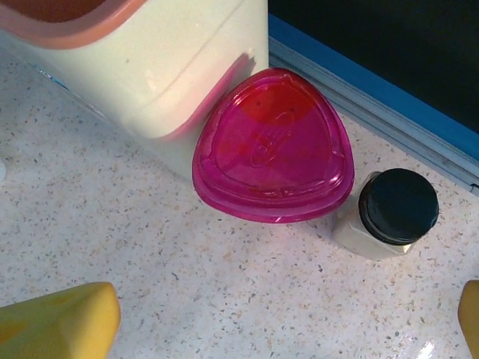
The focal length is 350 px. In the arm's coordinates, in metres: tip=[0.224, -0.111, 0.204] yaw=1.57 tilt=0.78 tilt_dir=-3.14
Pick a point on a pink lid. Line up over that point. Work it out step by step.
Pink lid: pixel (273, 147)
Where the gripper would land: (290, 292)
Offset right in the image ≈ -0.008 m
Offset up in the image ≈ 0.079 m
Image right, in the arm's axes = (cos(yaw), sin(yaw)) = (cos(1.57), sin(1.57)) = (0.001, 1.000)
Image up, in the arm's axes = (-sin(yaw), cos(yaw)) = (-1.000, 0.001)
Move = offset right · image right + offset up · image up = -0.008 · (0.001, 1.000) + 0.079 · (-1.000, 0.001) = (-0.079, -0.008) m
Goal = tip + move = (0.224, -0.111) + (-0.079, -0.008) = (0.145, -0.119) m
Distance to move = √((-0.079)² + (-0.008)²) = 0.079 m
Lined up already (within 0.02 m)? 0.079 ≥ 0.02, so no
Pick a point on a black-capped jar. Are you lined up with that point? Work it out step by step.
Black-capped jar: pixel (396, 208)
Where the gripper would land: (290, 292)
Offset right in the image ≈ 0.061 m
Offset up in the image ≈ 0.045 m
Image right, in the arm's axes = (cos(yaw), sin(yaw)) = (cos(1.57), sin(1.57)) = (0.001, 1.000)
Image up, in the arm's axes = (-sin(yaw), cos(yaw)) = (-1.000, 0.001)
Move = offset right · image right + offset up · image up = 0.061 · (0.001, 1.000) + 0.045 · (-1.000, 0.001) = (-0.045, 0.061) m
Goal = tip + move = (0.224, -0.111) + (-0.045, 0.061) = (0.179, -0.050) m
Distance to move = √((-0.045)² + 0.061²) = 0.076 m
Lined up (within 0.02 m)? 0.076 ≥ 0.02, so no
